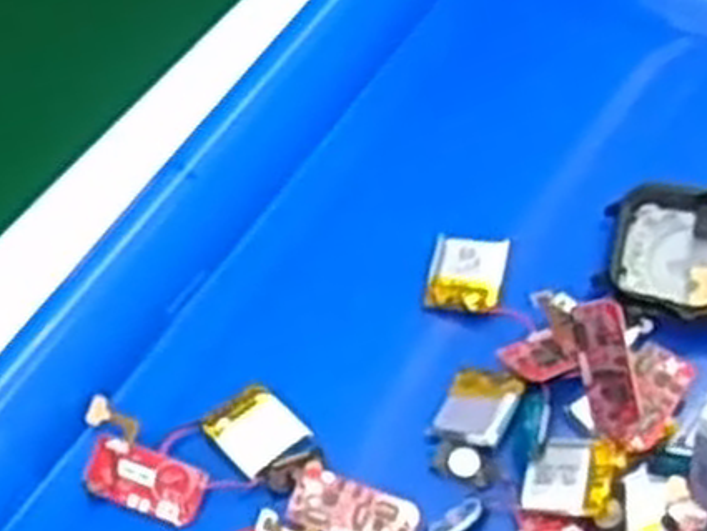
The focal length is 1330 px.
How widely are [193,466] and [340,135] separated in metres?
0.108

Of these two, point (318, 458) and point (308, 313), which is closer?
point (318, 458)

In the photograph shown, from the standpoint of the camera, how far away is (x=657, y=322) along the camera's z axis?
336 millimetres

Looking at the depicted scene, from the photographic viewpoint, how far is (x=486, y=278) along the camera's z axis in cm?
34.5

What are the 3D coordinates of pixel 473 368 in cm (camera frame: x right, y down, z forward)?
(3.0, 2.6, 33.5)

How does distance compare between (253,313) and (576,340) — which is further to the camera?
(253,313)

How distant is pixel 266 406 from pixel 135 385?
0.034m

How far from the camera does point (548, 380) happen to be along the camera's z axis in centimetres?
32.1

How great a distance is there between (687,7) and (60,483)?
8.92 inches

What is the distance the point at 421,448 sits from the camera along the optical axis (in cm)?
32.5

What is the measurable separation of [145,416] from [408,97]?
0.126m

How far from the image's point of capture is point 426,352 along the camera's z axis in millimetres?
346

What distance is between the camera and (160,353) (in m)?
0.342

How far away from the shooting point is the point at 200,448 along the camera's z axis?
327mm

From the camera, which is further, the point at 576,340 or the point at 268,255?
the point at 268,255

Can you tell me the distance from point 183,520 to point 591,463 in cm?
9.9

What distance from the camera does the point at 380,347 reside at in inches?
13.71

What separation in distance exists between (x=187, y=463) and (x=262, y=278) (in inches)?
2.31

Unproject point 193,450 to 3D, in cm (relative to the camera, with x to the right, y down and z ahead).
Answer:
(-4.0, 4.6, 32.7)

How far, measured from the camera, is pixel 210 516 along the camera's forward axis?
1.045 ft

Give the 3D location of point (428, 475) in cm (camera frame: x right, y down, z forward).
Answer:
(1.8, 5.1, 32.0)
